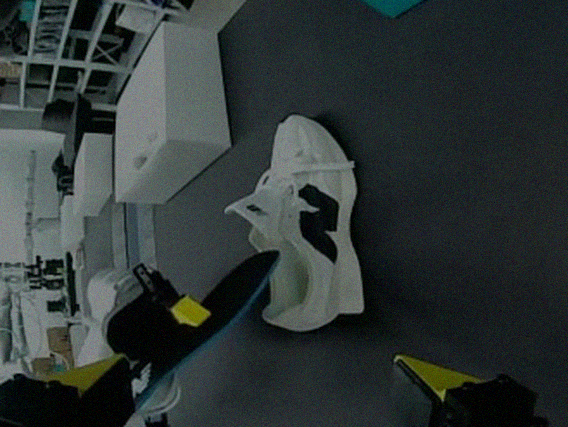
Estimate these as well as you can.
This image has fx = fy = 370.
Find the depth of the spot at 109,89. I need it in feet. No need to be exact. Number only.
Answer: 14
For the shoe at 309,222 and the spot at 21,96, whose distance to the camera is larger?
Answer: spot at 21,96
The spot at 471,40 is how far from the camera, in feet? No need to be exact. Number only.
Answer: 1
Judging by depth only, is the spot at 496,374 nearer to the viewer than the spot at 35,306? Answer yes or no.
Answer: yes
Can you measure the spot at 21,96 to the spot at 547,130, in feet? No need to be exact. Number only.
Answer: 17
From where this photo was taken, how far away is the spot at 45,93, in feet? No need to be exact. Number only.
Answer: 13
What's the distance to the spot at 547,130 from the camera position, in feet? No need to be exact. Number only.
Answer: 1
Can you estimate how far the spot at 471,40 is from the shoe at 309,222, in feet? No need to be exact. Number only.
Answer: 1
